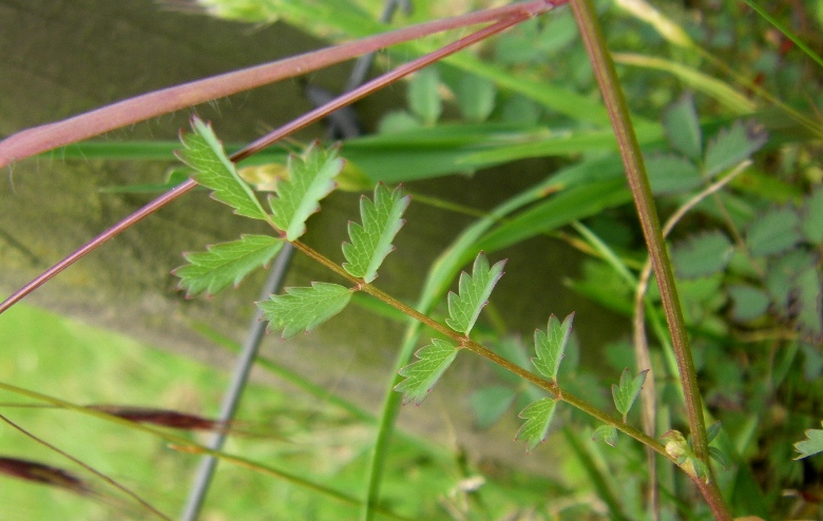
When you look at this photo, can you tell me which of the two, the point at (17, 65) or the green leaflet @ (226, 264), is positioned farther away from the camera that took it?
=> point at (17, 65)
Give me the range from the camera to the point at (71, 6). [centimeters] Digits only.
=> 16
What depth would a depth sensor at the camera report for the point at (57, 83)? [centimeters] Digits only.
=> 15
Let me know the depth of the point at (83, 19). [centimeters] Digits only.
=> 16
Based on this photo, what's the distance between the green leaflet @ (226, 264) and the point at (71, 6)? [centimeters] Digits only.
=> 7
